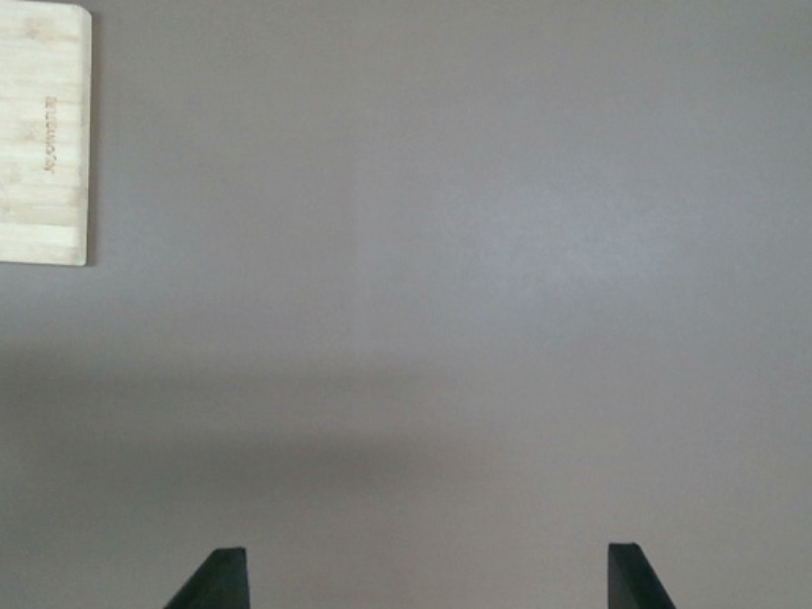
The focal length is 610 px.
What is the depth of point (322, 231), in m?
0.591
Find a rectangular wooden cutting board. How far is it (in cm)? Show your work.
Pixel: (26, 49)
Edge pixels: (26, 2), (26, 261)
Apparent size = 261 - 2 = 259 px
Real size ≈ 23.8 cm
Depth = focal length · real size / apparent size = 610 · 23.8 / 259 = 56.1 cm
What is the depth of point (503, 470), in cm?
60.9
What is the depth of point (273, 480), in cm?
60.5
